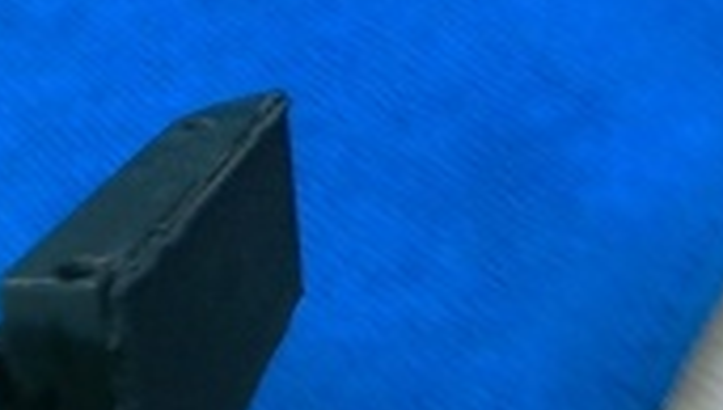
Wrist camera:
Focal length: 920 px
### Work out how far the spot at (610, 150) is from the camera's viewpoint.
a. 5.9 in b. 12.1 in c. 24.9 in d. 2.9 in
a

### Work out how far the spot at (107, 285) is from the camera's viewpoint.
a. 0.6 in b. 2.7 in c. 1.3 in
b

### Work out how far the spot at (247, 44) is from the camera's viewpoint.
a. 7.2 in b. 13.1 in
a

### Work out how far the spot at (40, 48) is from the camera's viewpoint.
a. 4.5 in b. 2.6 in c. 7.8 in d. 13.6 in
c

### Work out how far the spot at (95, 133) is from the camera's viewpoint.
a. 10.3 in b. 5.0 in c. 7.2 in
c

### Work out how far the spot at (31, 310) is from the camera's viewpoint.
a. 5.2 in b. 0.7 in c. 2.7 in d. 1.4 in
c

